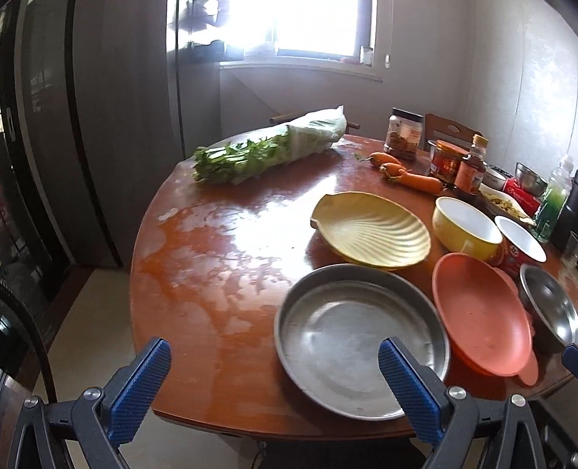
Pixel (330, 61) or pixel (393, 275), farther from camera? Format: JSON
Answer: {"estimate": "pixel (330, 61)"}
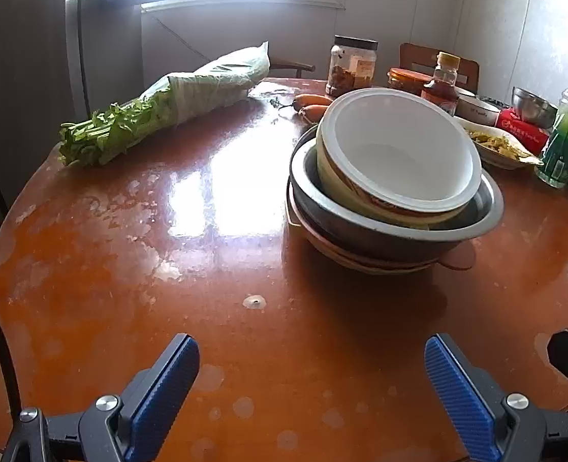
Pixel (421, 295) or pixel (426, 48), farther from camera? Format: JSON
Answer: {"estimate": "pixel (426, 48)"}
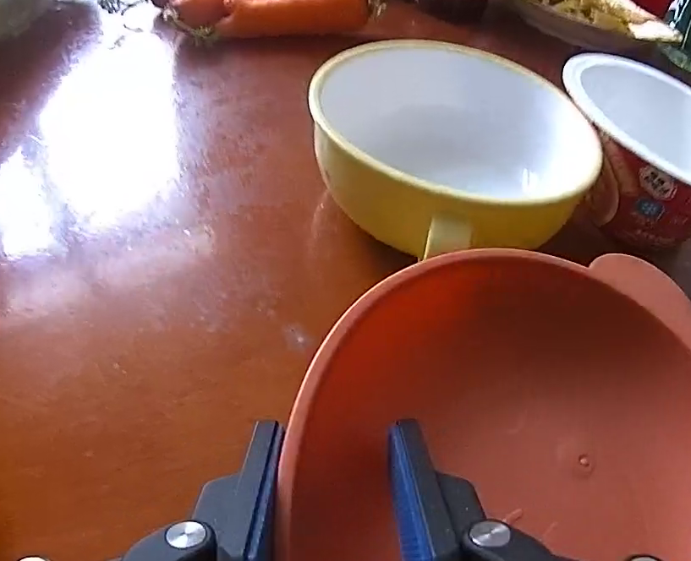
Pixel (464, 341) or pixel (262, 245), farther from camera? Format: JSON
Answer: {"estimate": "pixel (262, 245)"}
